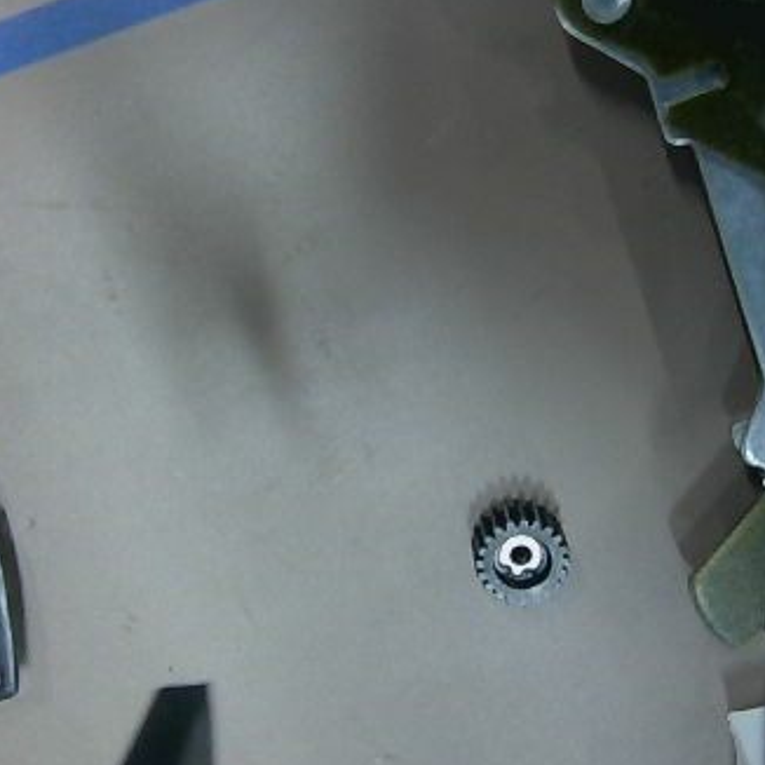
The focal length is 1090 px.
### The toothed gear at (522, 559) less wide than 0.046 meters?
Yes.

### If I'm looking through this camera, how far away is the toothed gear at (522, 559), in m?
0.251 meters.

